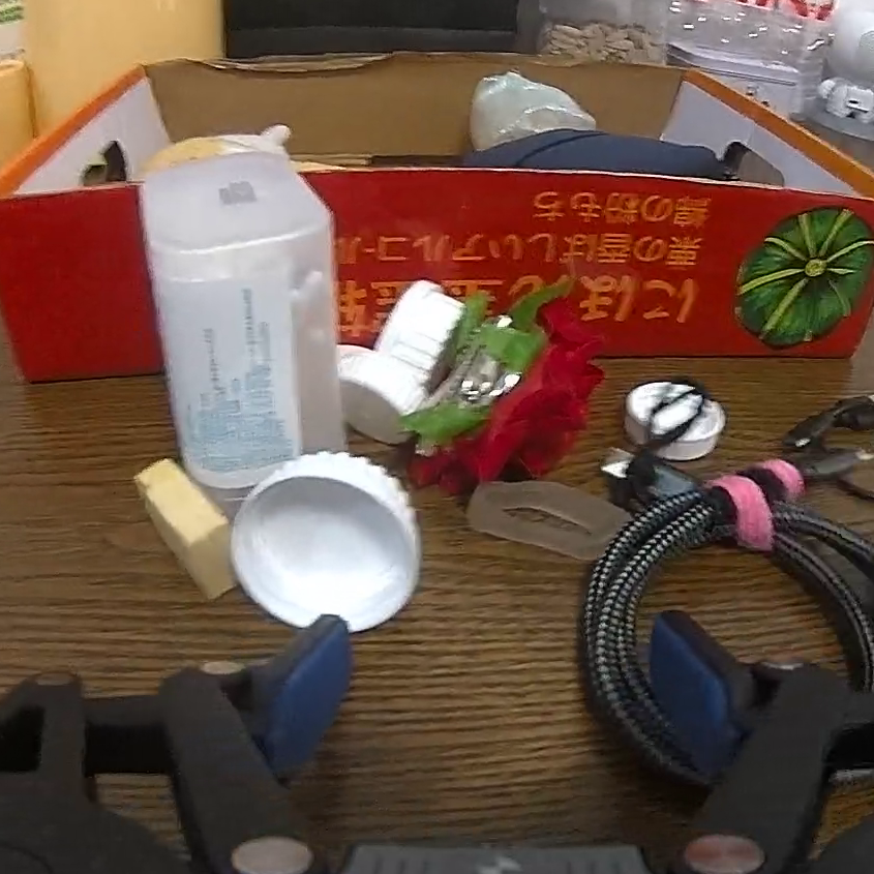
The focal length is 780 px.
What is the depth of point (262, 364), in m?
0.163
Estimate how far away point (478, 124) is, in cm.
39.2
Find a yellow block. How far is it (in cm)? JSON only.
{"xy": [186, 523], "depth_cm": 16.5}
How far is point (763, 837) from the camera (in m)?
0.062
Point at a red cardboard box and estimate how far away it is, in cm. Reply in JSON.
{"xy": [610, 270], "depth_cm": 24.9}
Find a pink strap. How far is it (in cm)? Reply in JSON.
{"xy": [750, 503], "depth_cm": 19.3}
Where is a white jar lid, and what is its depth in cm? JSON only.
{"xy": [326, 549], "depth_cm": 16.5}
